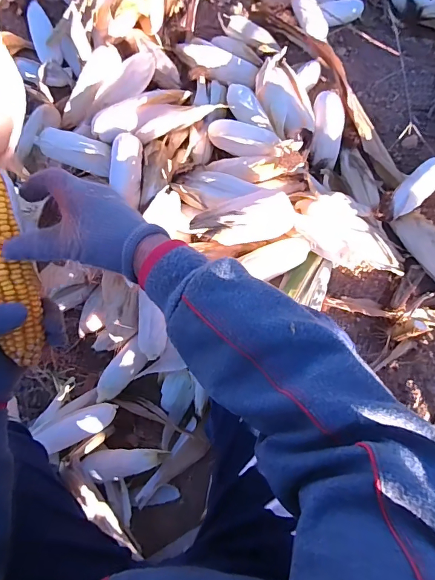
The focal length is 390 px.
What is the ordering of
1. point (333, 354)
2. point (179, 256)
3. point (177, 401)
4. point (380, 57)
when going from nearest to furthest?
point (333, 354) < point (179, 256) < point (177, 401) < point (380, 57)

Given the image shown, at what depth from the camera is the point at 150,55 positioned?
0.88m

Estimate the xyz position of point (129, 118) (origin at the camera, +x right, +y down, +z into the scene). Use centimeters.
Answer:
(-18.0, -35.2, 81.2)

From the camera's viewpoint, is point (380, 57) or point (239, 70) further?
point (380, 57)

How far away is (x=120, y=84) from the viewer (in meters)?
0.86

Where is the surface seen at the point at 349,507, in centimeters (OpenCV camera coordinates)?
(6.9, 11.3, 20.1)

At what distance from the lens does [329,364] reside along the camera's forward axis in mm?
255

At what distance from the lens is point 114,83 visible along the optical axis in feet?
2.78

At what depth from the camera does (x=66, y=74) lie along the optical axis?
0.94 metres

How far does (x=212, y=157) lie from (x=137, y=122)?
0.17 metres

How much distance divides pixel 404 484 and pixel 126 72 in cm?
92.3

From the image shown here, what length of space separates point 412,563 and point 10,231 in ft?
1.19

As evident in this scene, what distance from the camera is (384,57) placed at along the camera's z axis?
3.080ft

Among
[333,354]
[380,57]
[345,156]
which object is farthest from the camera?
[380,57]

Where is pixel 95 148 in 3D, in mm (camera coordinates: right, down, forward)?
(-243, -283, 792)

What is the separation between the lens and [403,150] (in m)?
0.84

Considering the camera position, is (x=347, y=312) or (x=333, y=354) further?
(x=347, y=312)

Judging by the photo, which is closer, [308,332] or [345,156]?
[308,332]

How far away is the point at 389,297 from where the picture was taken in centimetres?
75.5

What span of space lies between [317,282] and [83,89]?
2.099 ft

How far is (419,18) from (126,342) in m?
1.04

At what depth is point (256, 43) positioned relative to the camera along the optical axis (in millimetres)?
904

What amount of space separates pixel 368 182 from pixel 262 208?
0.834 feet
